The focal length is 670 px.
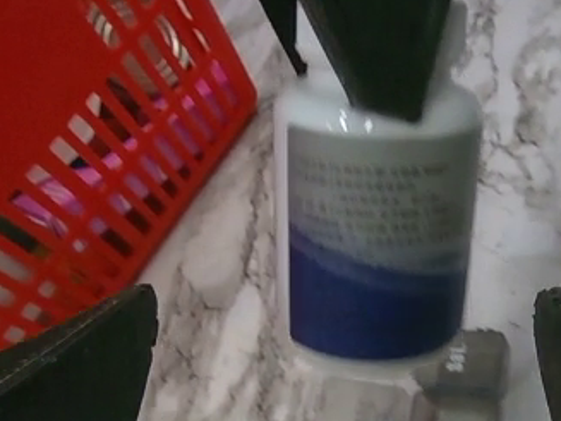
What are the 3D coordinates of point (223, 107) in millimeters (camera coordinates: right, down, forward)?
(-35, -66, 440)

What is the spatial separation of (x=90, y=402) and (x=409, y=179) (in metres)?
0.073

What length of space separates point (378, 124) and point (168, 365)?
0.956 feet

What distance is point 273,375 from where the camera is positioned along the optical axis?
1.163ft

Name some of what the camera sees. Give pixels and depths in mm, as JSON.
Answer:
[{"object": "white pill bottle", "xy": [376, 232], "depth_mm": 139}]

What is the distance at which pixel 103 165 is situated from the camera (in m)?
0.385

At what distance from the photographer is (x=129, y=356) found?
0.463 feet

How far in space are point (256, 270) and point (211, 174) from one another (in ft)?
0.305

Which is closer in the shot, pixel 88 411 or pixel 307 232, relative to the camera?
pixel 88 411

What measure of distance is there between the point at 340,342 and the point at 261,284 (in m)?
0.244

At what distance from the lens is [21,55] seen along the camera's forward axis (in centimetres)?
33.0

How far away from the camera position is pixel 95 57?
358 mm

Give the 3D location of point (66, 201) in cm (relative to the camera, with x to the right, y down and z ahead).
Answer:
(-11.3, -0.4, 37.7)

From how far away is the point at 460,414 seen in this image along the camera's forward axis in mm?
275

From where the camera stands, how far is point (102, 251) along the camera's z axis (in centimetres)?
40.4

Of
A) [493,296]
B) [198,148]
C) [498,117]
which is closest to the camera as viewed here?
[493,296]

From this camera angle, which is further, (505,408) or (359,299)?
(505,408)

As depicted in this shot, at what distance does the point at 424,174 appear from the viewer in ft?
0.444
